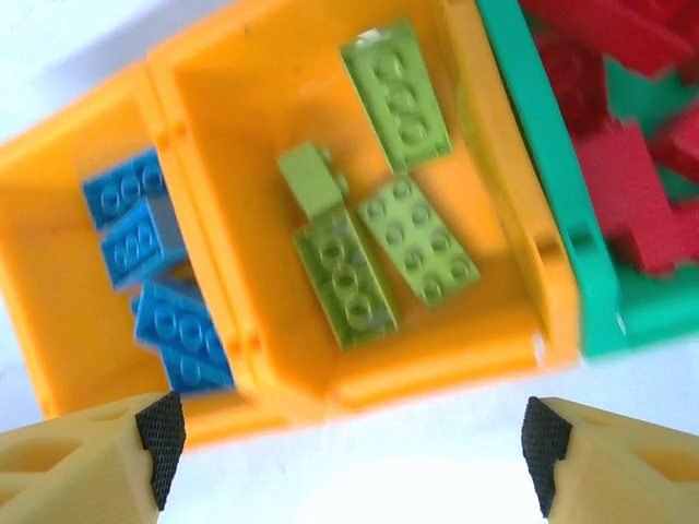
What's the as-the-crow-flies distance from the spot at (35, 307) to the spot at (272, 19)? (Unit: cm)
The distance is about 18 centimetres.
What's the as-the-crow-flies distance from the spot at (674, 442) to the spot at (57, 284)? (Unit: cm)
The distance is about 26 centimetres.
What's the as-the-crow-flies distance from the spot at (268, 449) to the spot at (160, 95)? (Unit: cm)
The distance is about 21 centimetres.
Estimate the camera's range to the spot at (57, 284). (Unit: cm)
22 centimetres, roughly.
Which one is more in the foreground, the spot at (160, 95) or the spot at (35, 307)?
The closer one is the spot at (160, 95).
